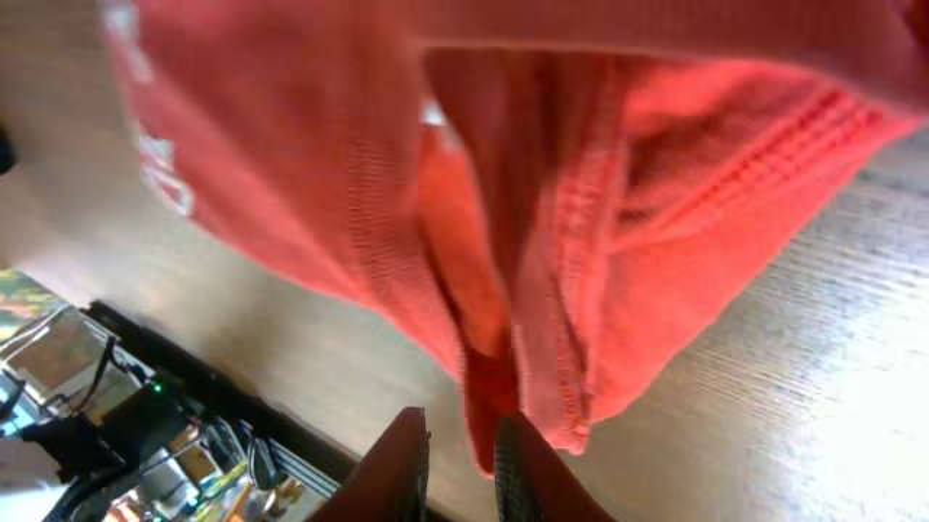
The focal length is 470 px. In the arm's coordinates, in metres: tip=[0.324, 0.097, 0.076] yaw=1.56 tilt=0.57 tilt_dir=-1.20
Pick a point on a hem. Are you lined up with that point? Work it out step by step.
Hem: pixel (582, 261)
Going straight down, the gripper lands at: (578, 258)
Gap right in the picture ≈ 0.002 m
Gap up in the picture ≈ -0.001 m
Picture right, in the arm's axes = (cos(yaw), sin(yaw)) = (cos(1.56), sin(1.56)) = (0.011, 1.000)
Picture up, in the arm's axes = (-sin(yaw), cos(yaw)) = (-1.000, 0.011)
Move = gap right · picture right + gap up · picture up = 0.002 · (0.011, 1.000) + (-0.001) · (-1.000, 0.011) = (0.001, 0.002) m
Goal = tip + move = (0.324, 0.097) + (0.001, 0.002) = (0.325, 0.099) m
Length of the move = √(0.001² + 0.002²) = 0.002 m
Lined up (within 0.02 m)? 0.002 < 0.02, so yes
